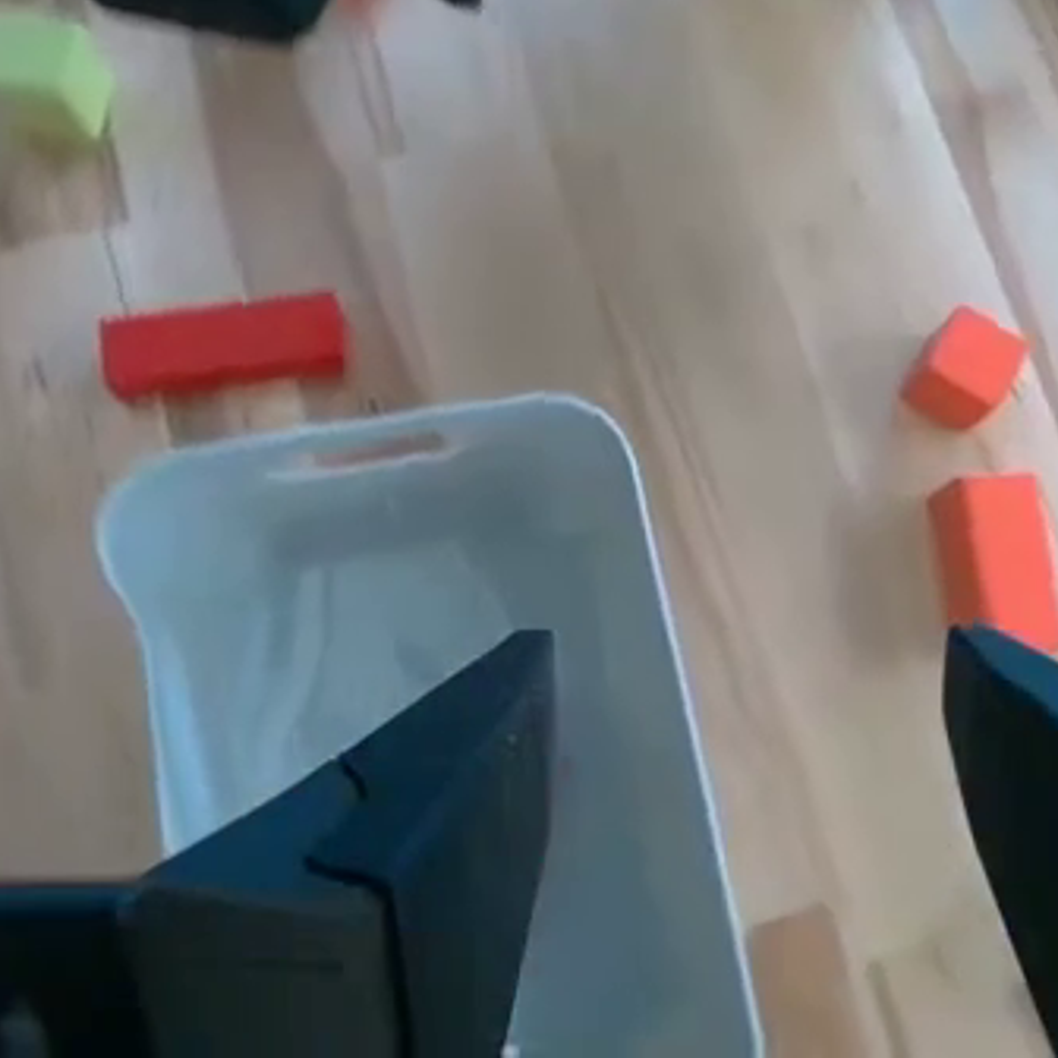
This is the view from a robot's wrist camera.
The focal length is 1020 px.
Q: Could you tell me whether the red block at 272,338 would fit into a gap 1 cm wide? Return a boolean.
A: false
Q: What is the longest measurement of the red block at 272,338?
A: 7.8 cm
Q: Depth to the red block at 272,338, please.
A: 34.1 cm
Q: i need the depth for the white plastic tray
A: 33.2 cm
